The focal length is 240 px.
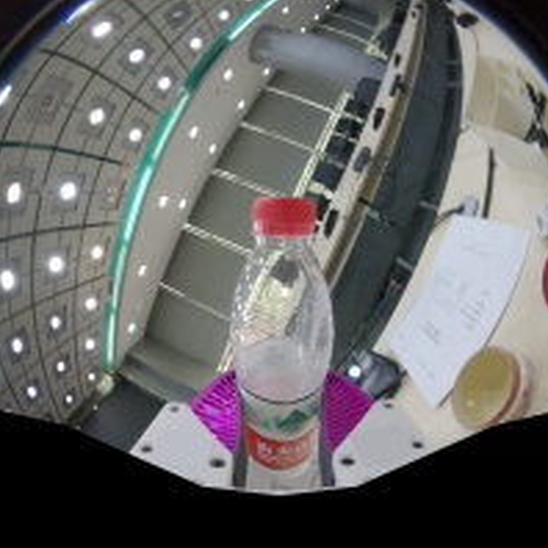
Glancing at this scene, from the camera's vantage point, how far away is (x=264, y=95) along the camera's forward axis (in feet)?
15.82

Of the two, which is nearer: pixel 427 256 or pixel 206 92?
pixel 427 256

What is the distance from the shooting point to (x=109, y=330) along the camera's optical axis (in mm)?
3390

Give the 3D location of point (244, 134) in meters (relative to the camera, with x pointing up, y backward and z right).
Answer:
(3.243, -4.920, -0.695)

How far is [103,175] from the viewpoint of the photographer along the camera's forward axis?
188.1 cm

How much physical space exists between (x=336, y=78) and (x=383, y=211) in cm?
335.6

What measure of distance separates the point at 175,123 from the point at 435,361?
366.8 cm

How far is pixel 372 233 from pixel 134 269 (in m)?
3.54

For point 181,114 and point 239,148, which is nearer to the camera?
point 181,114

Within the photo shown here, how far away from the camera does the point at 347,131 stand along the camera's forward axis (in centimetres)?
473.3

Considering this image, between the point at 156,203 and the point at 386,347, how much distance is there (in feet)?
12.40

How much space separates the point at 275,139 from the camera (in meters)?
4.95

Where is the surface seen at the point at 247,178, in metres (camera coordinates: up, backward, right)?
(2.095, -5.011, -0.587)

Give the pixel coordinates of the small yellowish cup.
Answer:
[485,388]

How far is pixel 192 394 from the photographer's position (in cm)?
410.6

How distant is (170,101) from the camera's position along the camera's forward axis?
7.225 feet

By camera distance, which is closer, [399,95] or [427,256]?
[427,256]

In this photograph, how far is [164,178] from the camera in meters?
3.23
